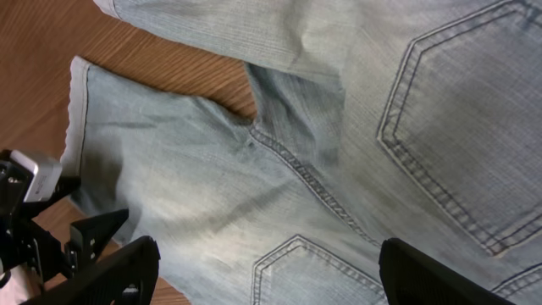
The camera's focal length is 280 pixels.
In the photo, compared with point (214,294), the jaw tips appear higher.
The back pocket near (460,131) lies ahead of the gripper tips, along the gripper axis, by 111 mm.
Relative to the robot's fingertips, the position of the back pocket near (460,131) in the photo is higher.
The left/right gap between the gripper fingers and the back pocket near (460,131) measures 136 mm to the right.
